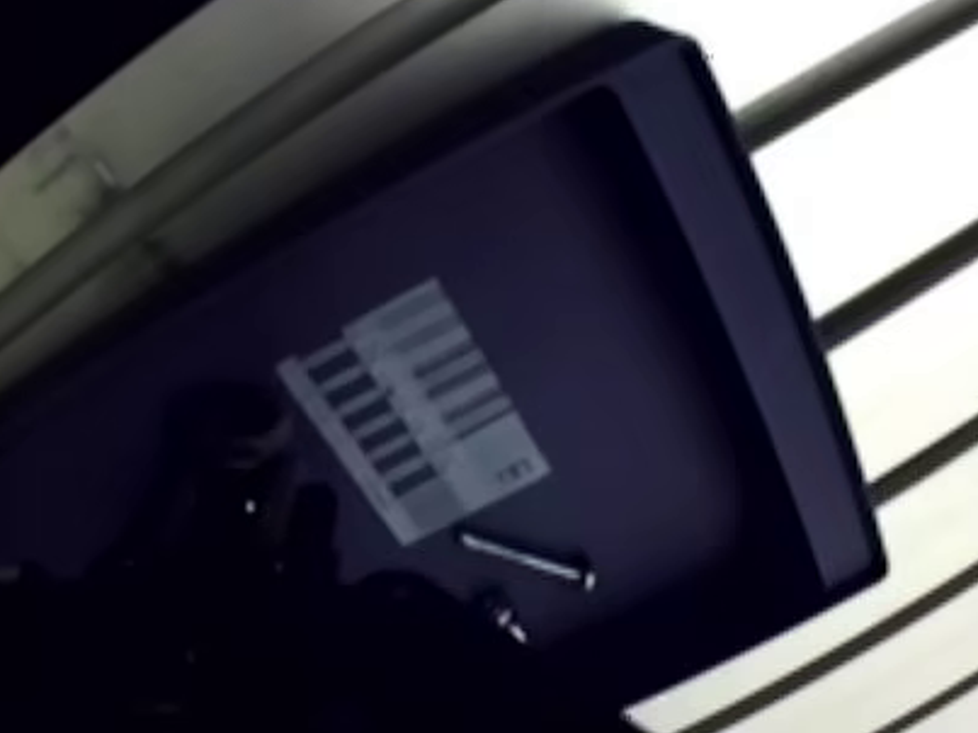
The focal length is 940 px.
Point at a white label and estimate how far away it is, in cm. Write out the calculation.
Location: (411, 411)
Edges: (343, 462), (493, 372)
Size in pixels = √((493 − 343)² + (462 − 372)²) = 175 px
Actual size ≈ 3.5 cm
Depth = focal length × actual size / size in pixels = 940 × 3.5 / 175 = 18.8 cm
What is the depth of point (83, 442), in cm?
18.5
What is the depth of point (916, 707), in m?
0.251
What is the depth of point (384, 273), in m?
0.170
